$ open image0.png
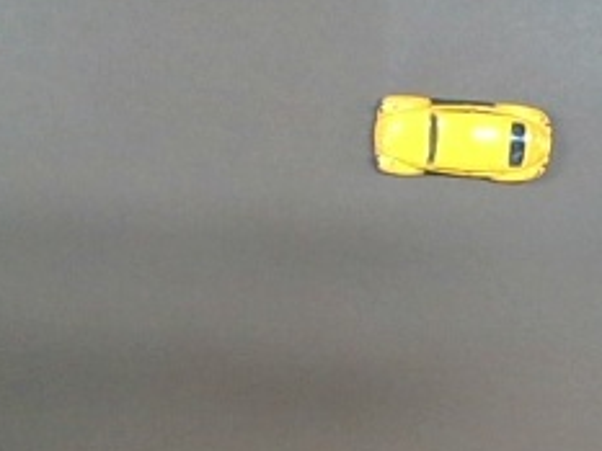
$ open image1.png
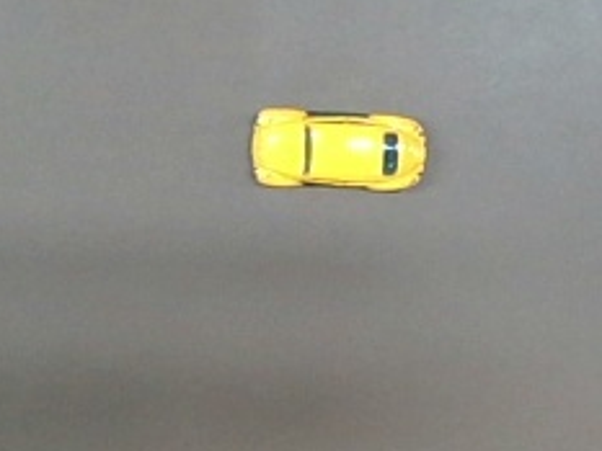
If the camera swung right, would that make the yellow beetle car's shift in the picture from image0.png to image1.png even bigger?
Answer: yes
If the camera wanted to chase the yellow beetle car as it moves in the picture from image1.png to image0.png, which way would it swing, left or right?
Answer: right
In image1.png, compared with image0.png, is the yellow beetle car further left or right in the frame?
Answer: left
